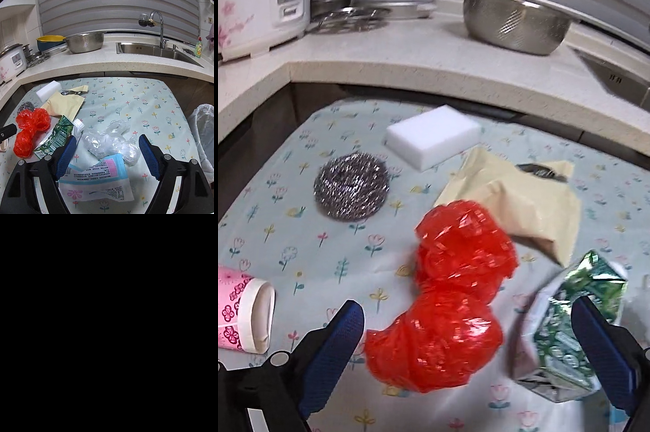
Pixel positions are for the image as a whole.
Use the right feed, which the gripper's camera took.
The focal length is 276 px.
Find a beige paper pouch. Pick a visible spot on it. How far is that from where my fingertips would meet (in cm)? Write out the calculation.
Where the fingertips would meet: pixel (464, 293), depth ≈ 13.1 cm
Beige paper pouch: pixel (522, 199), depth ≈ 24.7 cm
Ahead = object depth - fingertip depth = 24.7 - 13.1 = 11.6 cm
Right of the fingertips ≈ 5.3 cm
Down from the fingertips ≈ -5.5 cm
Distance = √(ahead² + right² + down²) = √(11.6² + 5.3² + (-5.5)²) = 13.9 cm
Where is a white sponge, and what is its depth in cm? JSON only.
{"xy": [432, 139], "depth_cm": 29.6}
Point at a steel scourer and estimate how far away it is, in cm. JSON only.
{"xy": [351, 191], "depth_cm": 23.2}
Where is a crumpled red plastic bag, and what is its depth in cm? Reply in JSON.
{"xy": [450, 302], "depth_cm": 15.6}
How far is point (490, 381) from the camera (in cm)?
17.3
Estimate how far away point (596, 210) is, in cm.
30.6
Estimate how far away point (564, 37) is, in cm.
47.5
